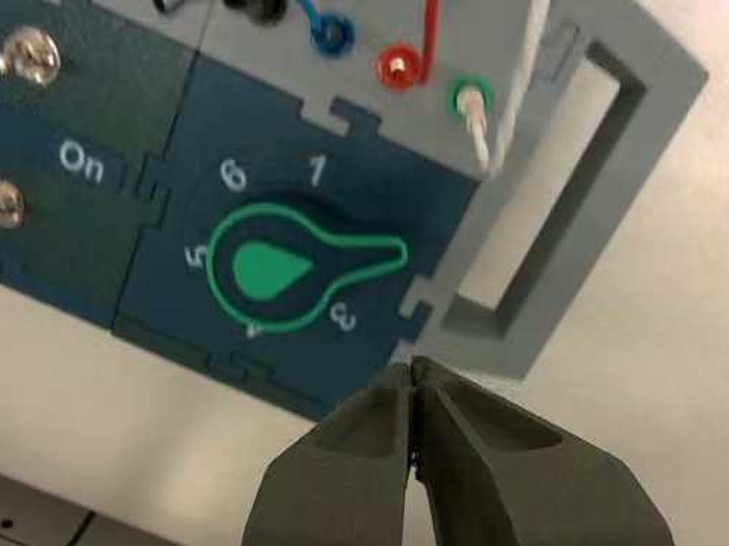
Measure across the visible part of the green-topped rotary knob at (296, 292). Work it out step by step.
Physical size ≈ 3.8 cm
Edges: (285, 332), (316, 222)
Apparent size = √((316 - 285)² + (332 - 222)²) = 114 px
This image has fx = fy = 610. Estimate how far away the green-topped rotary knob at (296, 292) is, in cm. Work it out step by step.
Distance = focal length × physical size / apparent size = 610 × 3.8 / 114 = 20.3 cm
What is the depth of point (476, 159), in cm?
19.3
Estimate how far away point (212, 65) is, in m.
0.191
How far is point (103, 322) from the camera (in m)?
0.225
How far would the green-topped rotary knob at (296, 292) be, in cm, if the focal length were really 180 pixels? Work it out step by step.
Distance = focal length × physical size / apparent size = 180 × 3.8 / 114 = 6.0 cm
